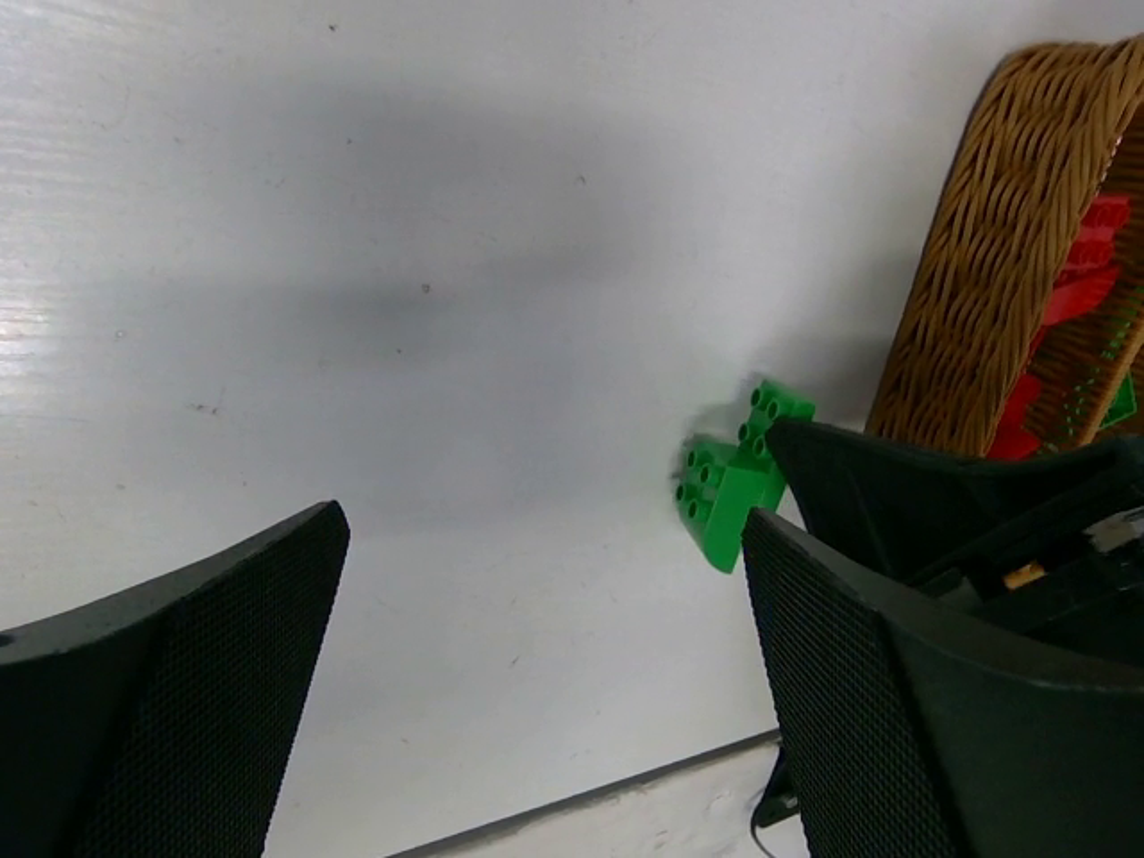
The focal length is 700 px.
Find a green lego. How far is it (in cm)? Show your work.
Location: (728, 481)
Edges: (692, 533), (791, 391)
Size in the image = √((791 - 692)² + (533 - 391)²) = 173 px
Real size ≈ 7.2 cm
Distance = focal length × real size / size in the image = 700 × 7.2 / 173 = 29.1 cm
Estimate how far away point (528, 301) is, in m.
0.245
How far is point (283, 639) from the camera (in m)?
0.118
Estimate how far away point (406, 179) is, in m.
0.210
